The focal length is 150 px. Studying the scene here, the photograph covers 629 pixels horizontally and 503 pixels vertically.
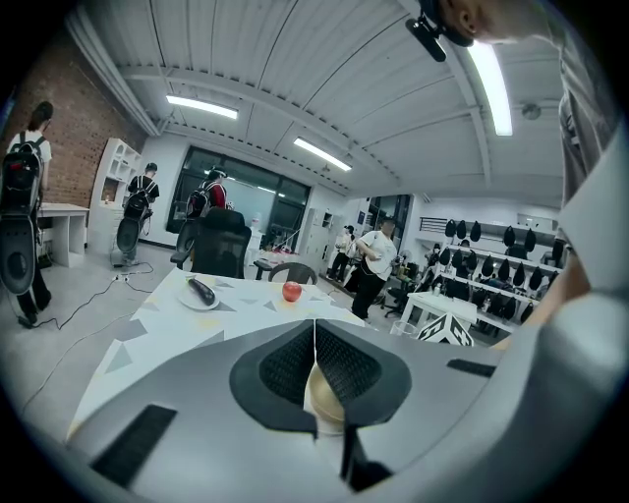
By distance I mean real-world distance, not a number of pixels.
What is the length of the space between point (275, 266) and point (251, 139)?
3.05m

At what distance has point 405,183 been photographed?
3.01m

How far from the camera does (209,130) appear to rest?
2444 mm

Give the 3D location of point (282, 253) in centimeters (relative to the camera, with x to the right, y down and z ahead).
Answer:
(-78.6, 15.1, 381.8)

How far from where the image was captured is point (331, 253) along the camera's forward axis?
425.3 centimetres

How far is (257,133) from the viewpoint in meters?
2.54

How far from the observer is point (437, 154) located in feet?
5.90

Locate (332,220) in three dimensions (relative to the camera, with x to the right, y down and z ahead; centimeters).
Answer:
(57.2, -79.7, 421.2)

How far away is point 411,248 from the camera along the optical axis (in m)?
4.80

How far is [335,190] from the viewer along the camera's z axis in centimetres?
443.5

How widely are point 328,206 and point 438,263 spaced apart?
3393mm

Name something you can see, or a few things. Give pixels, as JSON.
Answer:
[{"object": "bowl", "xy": [325, 395]}]

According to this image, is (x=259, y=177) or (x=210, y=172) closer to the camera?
(x=210, y=172)

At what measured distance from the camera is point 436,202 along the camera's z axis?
4.22 m

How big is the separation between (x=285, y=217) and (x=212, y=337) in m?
4.13

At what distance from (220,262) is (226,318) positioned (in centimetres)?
96.4

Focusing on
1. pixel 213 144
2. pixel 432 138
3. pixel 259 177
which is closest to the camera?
pixel 432 138

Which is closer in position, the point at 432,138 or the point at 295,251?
the point at 432,138
